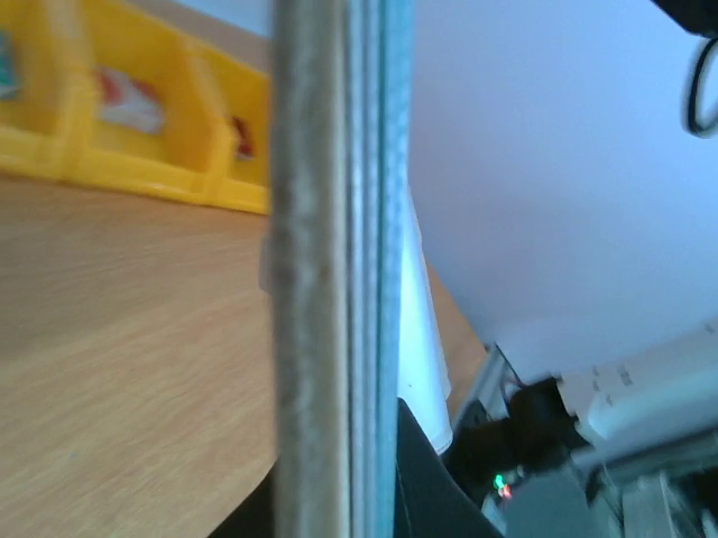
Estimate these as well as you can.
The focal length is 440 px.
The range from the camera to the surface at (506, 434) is 50.7 cm.
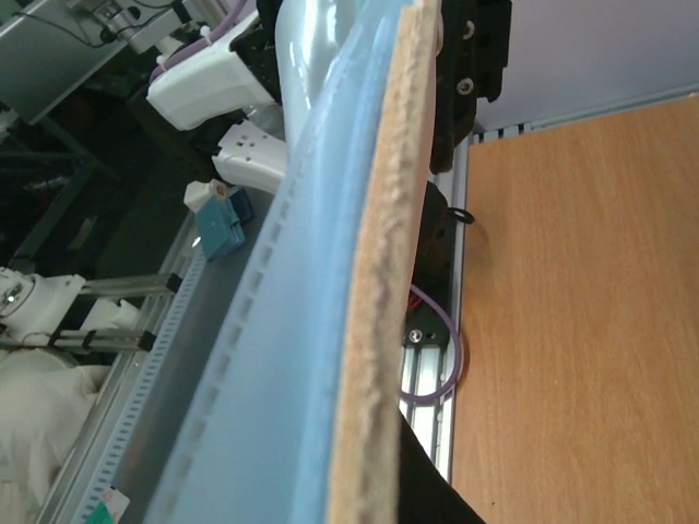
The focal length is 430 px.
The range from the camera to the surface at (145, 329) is 75.2 cm.
